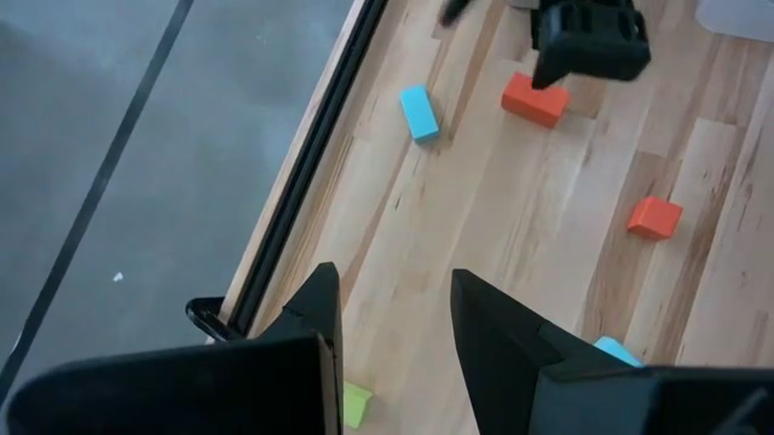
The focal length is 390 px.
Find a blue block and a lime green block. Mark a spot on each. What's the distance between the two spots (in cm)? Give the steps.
Blue block: pixel (415, 102), depth ≈ 44.0 cm
Lime green block: pixel (358, 396), depth ≈ 37.9 cm
Offset in the image plane ≈ 31.0 cm
Depth offset = 44.0 - 37.9 = 6.1 cm
Distance = sqrt(offset in the image plane^2 + depth offset^2) = sqrt(31.0^2 + 6.1^2) = 31.6 cm
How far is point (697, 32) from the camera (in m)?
0.404
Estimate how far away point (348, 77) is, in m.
0.472
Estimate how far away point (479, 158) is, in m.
0.428
